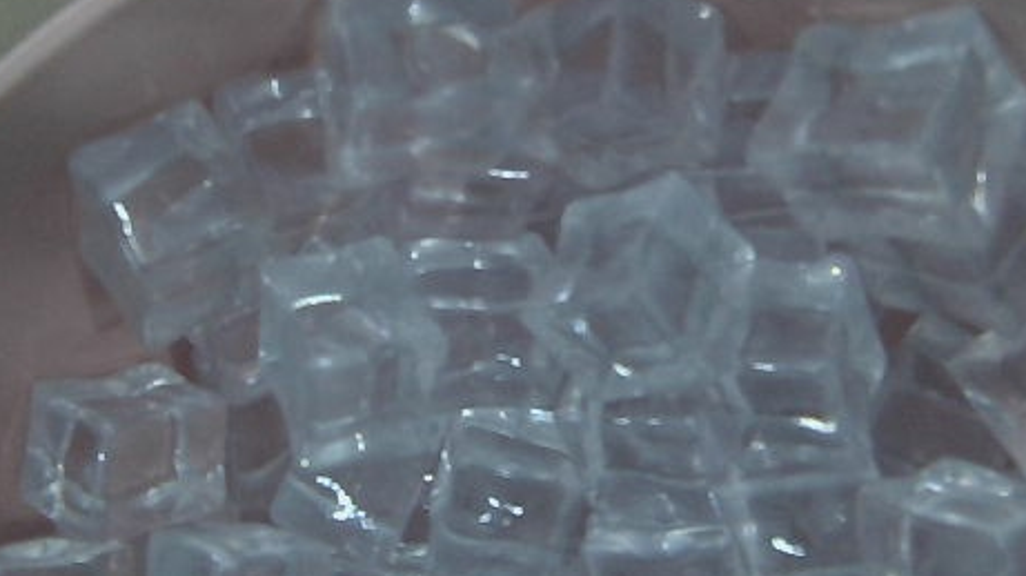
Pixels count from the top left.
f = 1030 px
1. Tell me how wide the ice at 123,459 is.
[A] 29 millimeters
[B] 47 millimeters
A
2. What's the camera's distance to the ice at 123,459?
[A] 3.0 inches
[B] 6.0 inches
B
